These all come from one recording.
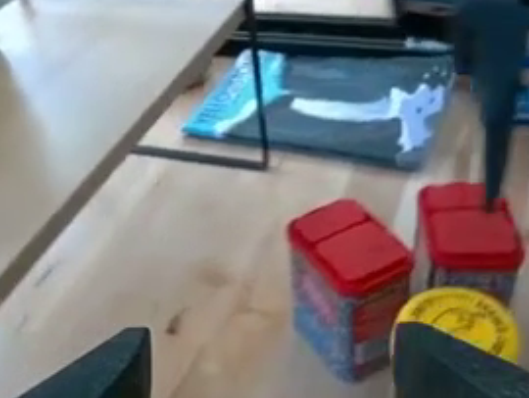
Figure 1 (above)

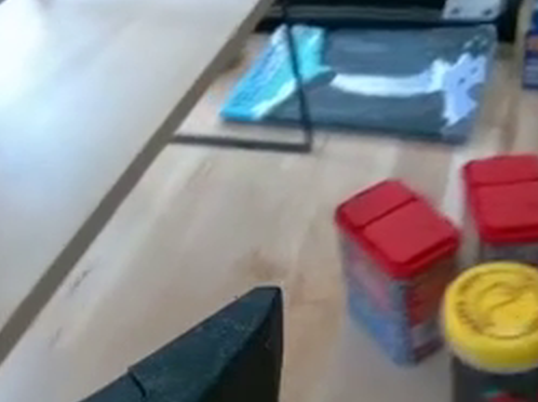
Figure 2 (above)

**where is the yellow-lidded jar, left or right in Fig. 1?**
right

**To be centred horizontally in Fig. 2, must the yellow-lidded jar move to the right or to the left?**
left

